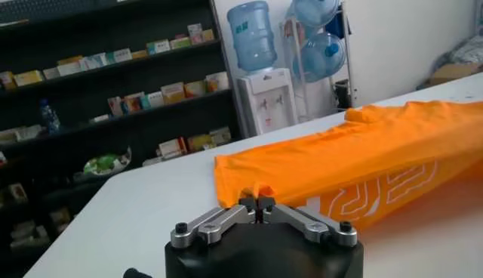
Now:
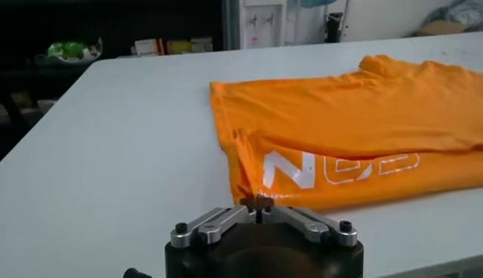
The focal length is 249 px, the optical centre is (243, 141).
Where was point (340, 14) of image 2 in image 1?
[346, 81]
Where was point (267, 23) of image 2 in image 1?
[277, 104]
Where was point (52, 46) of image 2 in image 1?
[88, 163]
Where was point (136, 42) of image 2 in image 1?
[160, 145]
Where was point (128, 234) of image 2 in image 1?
out of view
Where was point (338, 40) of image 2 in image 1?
[350, 103]
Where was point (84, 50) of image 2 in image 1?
[115, 161]
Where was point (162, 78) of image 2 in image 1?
[171, 185]
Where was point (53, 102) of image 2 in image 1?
hidden
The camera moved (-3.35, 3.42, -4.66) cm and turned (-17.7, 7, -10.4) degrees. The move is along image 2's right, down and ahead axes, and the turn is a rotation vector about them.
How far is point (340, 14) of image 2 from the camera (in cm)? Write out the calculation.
Same point in image 1: (346, 81)
Lens distortion: small
With the camera's turn undone = (346, 81) rotated by (17.7, -7, 10.4) degrees = (339, 15)
Shift in x = 339 - 340 = -1 px, too small to triangulate
Estimated depth ≈ 186.7 cm
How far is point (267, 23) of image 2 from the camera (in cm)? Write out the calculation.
Same point in image 1: (277, 104)
Lens distortion: small
With the camera's turn undone = (277, 104) rotated by (17.7, -7, 10.4) degrees = (262, 25)
Shift in x = 262 - 267 = -5 px, too small to triangulate
Estimated depth ≈ 153.7 cm
